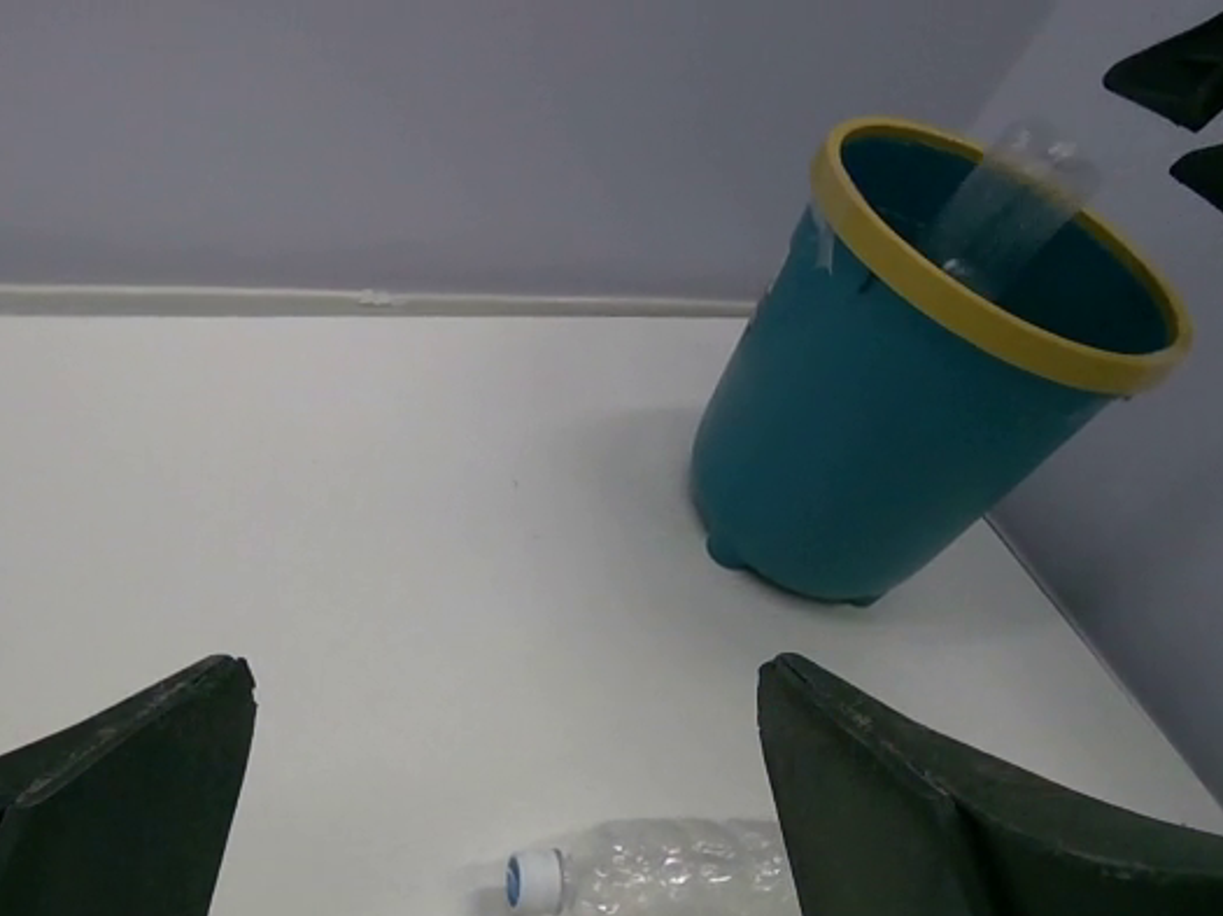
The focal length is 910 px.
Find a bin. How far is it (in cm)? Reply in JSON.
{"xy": [886, 441], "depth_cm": 54.5}
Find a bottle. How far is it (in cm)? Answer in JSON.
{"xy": [665, 884], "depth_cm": 45.6}
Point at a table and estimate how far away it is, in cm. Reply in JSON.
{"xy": [257, 534], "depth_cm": 56.9}
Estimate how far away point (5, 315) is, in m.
0.62
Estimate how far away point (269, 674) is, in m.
0.51
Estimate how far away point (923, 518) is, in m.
0.59
